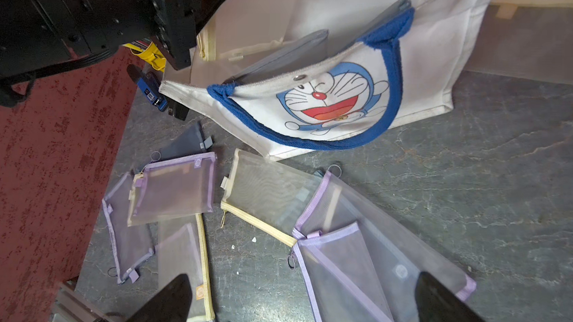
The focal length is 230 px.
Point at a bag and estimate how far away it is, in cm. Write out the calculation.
Position in the image: (131, 240)
Edge pixels: (118, 181), (137, 277)
Apparent size = √((137 - 118)² + (277 - 181)²) = 98 px
Actual size ≈ 24.1 cm
Depth = focal length × actual size / apparent size = 230 × 24.1 / 98 = 56.6 cm
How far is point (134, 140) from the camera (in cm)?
63.8
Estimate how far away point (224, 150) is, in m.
0.504
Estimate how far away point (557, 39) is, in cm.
30.6
